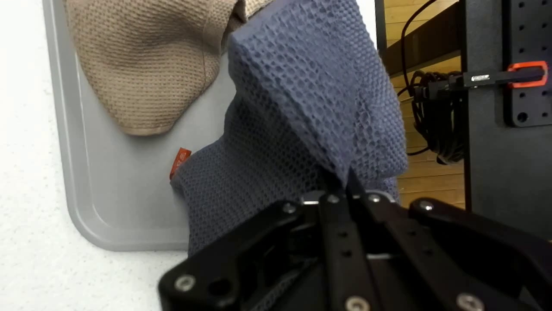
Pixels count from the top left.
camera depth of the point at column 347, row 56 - 6.0in
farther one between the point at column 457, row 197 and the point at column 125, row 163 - the point at column 457, row 197
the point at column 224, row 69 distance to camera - 13.7in
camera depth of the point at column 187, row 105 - 13.4in
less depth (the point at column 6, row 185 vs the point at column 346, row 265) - the point at column 346, row 265
